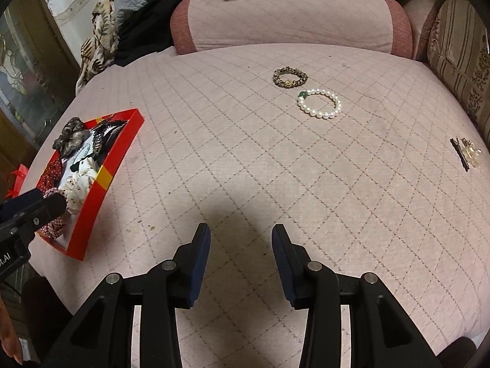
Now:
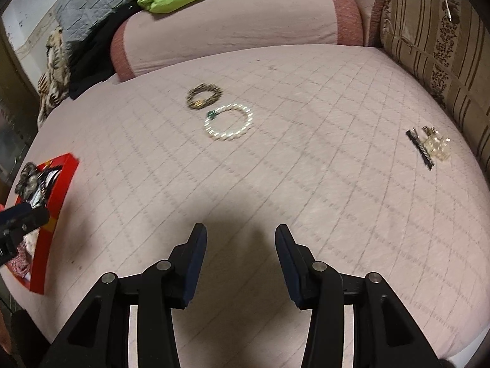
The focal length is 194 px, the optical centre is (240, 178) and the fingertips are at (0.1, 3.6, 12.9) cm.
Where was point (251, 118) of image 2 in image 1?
[340, 105]
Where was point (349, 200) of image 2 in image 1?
[418, 181]
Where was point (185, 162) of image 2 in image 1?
[285, 131]
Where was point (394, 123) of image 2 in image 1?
[442, 131]
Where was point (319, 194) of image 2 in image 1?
[398, 173]
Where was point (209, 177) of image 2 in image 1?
[313, 147]
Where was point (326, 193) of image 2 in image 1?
[404, 174]
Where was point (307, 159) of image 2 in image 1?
[388, 145]
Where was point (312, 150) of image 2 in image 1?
[391, 139]
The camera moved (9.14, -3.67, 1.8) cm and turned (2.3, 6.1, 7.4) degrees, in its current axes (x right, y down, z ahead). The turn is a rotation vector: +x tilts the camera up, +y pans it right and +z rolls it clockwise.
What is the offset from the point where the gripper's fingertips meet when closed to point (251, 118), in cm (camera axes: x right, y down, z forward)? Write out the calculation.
Match in image 1: (340, 105)
Lens distortion: too large to triangulate
Depth ≈ 24.5 cm
Right of the camera ≈ 1.4 cm
Down from the camera ≈ -7.8 cm
Offset = (right, down, depth) - fingertips = (1.4, -7.8, 24.5) - (0.1, 3.6, 12.9) = (1.3, -11.4, 11.6) cm
Is that point where the fingertips would close? no
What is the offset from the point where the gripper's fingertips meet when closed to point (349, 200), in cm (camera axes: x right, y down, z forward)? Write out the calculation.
Match in image 1: (418, 181)
Lens distortion: too large to triangulate
Depth ≈ 16.2 cm
Right of the camera ≈ 10.3 cm
Down from the camera ≈ 2.1 cm
Offset = (right, down, depth) - fingertips = (10.3, 2.1, 16.2) - (0.1, 3.6, 12.9) = (10.2, -1.5, 3.3) cm
Is that point where the fingertips would close? no
